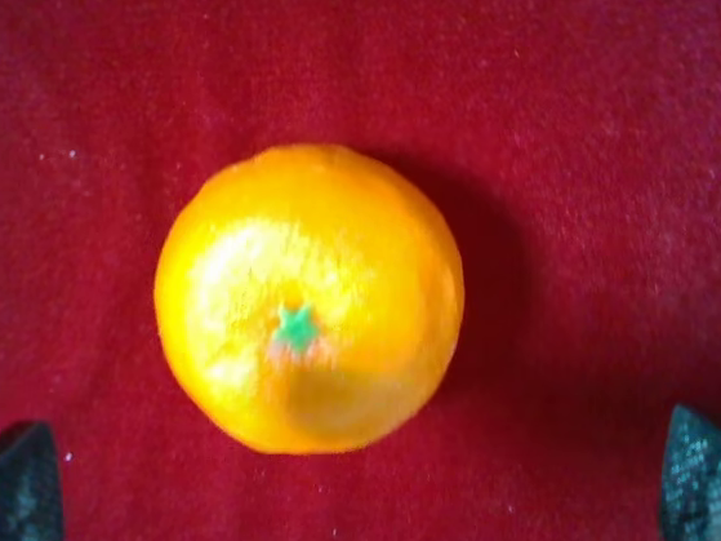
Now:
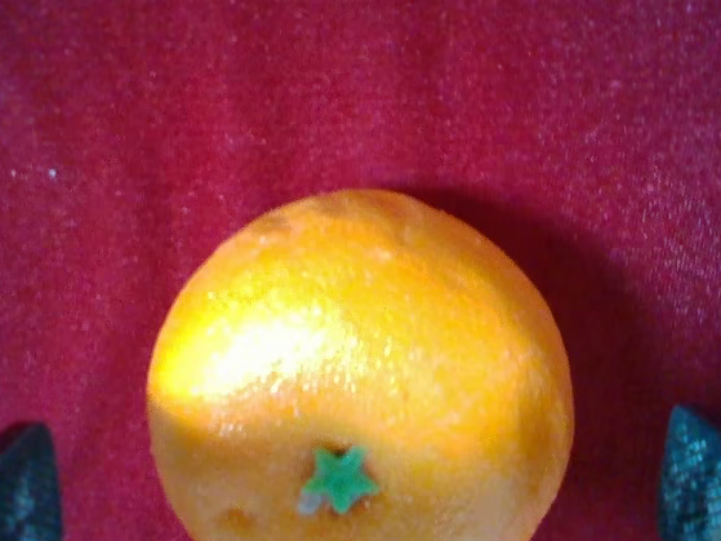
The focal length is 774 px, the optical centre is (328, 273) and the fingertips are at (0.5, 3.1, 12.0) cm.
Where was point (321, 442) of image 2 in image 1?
[282, 302]
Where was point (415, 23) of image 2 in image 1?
[339, 27]
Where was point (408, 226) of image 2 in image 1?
[337, 154]
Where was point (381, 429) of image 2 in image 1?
[322, 286]
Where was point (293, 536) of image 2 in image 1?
[265, 374]
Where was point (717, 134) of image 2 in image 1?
[560, 95]
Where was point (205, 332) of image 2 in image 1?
[198, 233]
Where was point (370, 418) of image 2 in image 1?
[314, 279]
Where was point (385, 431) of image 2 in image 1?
[325, 288]
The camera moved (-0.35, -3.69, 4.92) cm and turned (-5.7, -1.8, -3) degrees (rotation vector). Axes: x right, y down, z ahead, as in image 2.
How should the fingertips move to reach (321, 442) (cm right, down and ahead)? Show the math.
In image 1: (282, 302)
Lens distortion: small
Without the rotation = (282, 302) rotated by (5.7, 1.8, 3) degrees = (307, 223)
Disparity in y = 223 - 442 = -219 px
Pixels from centre = 223 - 273 = -50 px
Depth = (focal length · move down - pixels from centre · move ahead) / disparity = (774 · (-3.69) - (-50) · 4.92) / (-219) = (-2856.06 - (-246)) / (-219) = -2610.06 / (-219) = 11.9 cm
Right of the camera = (x - centre x) · depth / focal length = (321 - 328) · 11.9 / 774 = -0.1 cm
Down from the camera = (y - centre y) · depth / focal length = (442 - 273) · 11.9 / 774 = 2.6 cm
From the fingertips = (right, down, depth) - fingertips = (-0.1, 2.6, 11.9) - (0.5, 3.1, 12.0) = (-0.6, -0.5, -0.1) cm
Between the fingers? yes
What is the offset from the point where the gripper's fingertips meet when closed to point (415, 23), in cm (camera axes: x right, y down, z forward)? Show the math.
In image 1: (339, 27)
Lens distortion: small
Without the rotation = (339, 27) rotated by (5.7, 1.8, 3) degrees = (380, -60)
Disparity in y = -60 - 23 = -83 px
Pixels from centre = -60 - 273 = -333 px
Depth = (focal length · move down - pixels from centre · move ahead) / disparity = (774 · (-3.69) - (-333) · 4.92) / (-83) = (-2856.06 - (-1638.36)) / (-83) = -1217.7 / (-83) = 14.7 cm
Right of the camera = (x - centre x) · depth / focal length = (415 - 328) · 14.7 / 774 = 1.7 cm
Down from the camera = (y - centre y) · depth / focal length = (23 - 273) · 14.7 / 774 = -4.7 cm
From the fingertips = (right, down, depth) - fingertips = (1.7, -4.7, 14.7) - (0.5, 3.1, 12.0) = (1.2, -7.8, 2.7) cm
Between the fingers? no
